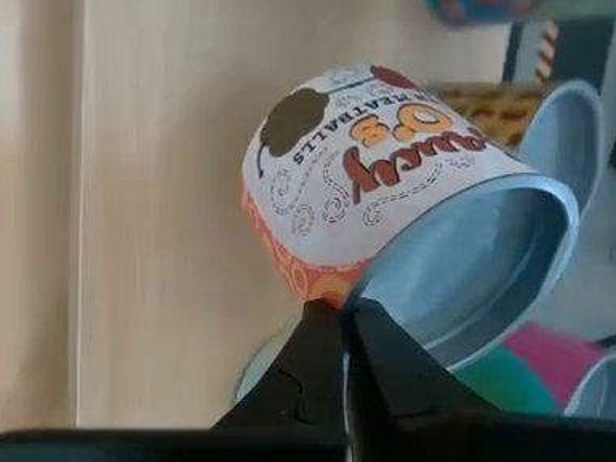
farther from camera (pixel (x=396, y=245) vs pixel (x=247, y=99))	pixel (x=247, y=99)
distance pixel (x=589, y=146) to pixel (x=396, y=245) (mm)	152
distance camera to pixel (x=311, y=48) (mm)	185
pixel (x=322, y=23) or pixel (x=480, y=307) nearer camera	pixel (x=480, y=307)
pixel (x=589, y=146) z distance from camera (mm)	212
